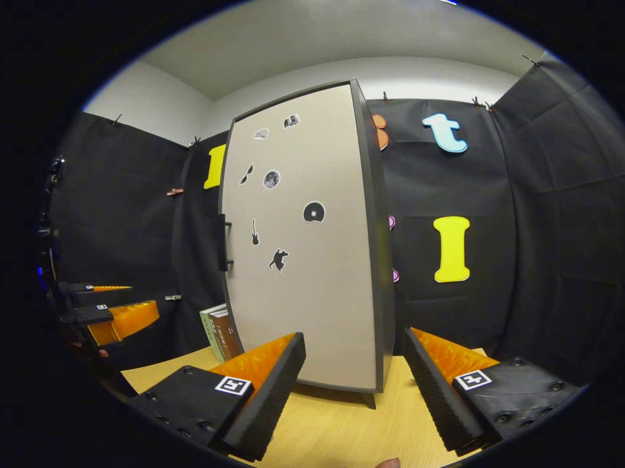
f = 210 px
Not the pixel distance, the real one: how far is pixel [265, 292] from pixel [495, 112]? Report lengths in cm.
142.3 centimeters
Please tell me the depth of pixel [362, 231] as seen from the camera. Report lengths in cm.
34.7 centimeters
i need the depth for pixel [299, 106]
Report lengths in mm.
432 millimeters
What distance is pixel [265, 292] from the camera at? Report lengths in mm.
426 millimeters
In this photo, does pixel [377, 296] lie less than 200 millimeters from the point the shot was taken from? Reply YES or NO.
NO
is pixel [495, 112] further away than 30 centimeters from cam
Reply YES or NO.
YES
